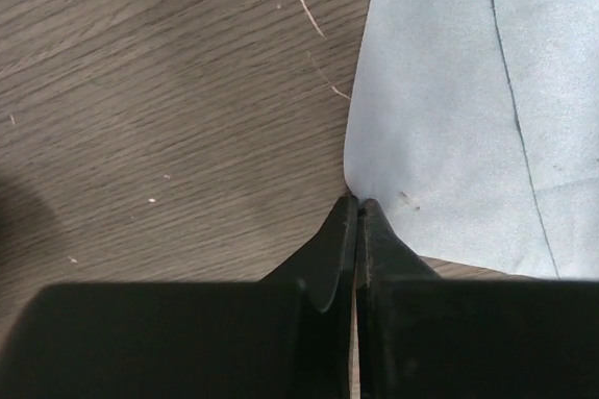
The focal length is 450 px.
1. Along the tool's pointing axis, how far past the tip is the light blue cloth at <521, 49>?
Estimated 2.3 cm.
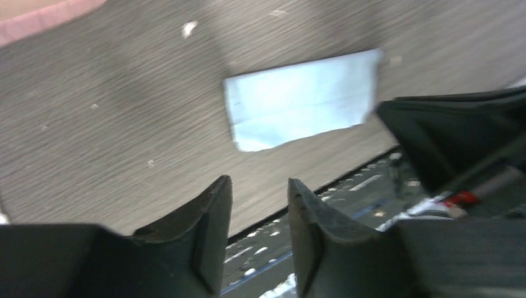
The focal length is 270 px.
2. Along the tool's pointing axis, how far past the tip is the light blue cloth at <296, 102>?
Estimated 9.9 cm.
